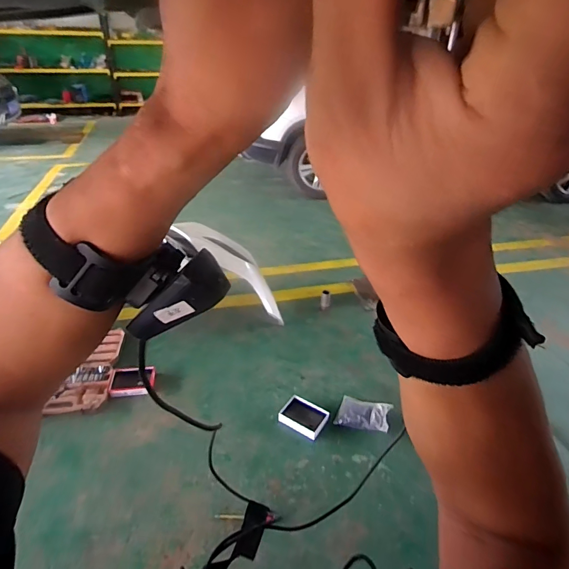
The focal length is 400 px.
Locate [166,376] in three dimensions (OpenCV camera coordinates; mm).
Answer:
(-589, 461, 2005)

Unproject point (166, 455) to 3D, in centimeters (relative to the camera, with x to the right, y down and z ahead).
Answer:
(-46.6, 67.4, 158.6)

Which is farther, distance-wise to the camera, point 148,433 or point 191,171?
point 148,433

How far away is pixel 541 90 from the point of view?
0.076m

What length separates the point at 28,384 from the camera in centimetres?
24.4

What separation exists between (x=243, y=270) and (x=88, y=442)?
118.5cm

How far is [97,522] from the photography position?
4.871ft

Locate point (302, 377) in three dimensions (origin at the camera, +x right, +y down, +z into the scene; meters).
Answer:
(0.092, 0.474, 2.039)

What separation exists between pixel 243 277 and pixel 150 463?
114.1cm

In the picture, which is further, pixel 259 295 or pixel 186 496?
pixel 259 295

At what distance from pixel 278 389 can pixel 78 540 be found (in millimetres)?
1006

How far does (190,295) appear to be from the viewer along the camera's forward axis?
0.240 metres

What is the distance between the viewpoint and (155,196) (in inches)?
7.35

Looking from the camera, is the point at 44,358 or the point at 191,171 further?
the point at 44,358

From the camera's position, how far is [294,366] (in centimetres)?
209.8

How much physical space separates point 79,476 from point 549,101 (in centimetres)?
193.0

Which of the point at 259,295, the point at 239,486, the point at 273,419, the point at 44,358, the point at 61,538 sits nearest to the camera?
the point at 44,358

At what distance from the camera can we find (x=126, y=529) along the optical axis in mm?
1411

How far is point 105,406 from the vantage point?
183.6 cm

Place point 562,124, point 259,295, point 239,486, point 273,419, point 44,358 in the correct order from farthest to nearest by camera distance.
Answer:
point 259,295 > point 273,419 > point 239,486 > point 44,358 > point 562,124

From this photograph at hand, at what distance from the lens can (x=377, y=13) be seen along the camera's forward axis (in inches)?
3.69

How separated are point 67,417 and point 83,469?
0.295m

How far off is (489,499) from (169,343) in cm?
228.6
